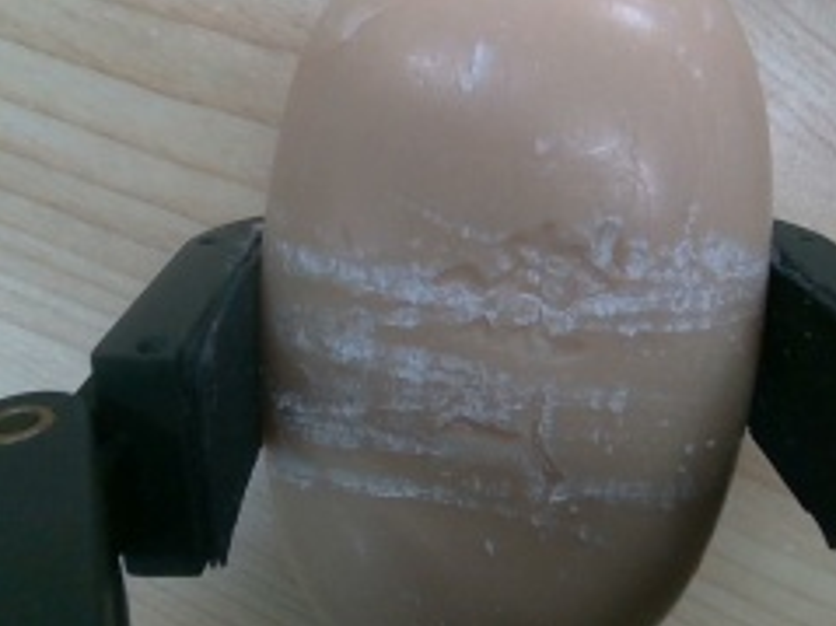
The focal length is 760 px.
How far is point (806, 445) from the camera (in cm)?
8.1
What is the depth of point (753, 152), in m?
0.079
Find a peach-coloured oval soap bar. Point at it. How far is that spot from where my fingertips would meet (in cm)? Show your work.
Where the fingertips would meet: pixel (517, 292), depth: about 11.2 cm
Peach-coloured oval soap bar: pixel (522, 222), depth: about 7.4 cm
Forward = object depth - fingertip depth = 7.4 - 11.2 = -3.8 cm
Right of the fingertips: about -0.2 cm
Down from the fingertips: about -0.9 cm
Straight-line distance = sqrt(forward^2 + right^2 + down^2) = sqrt((-3.8)^2 + (-0.2)^2 + (-0.9)^2) = 3.9 cm
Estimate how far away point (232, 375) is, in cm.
7.6
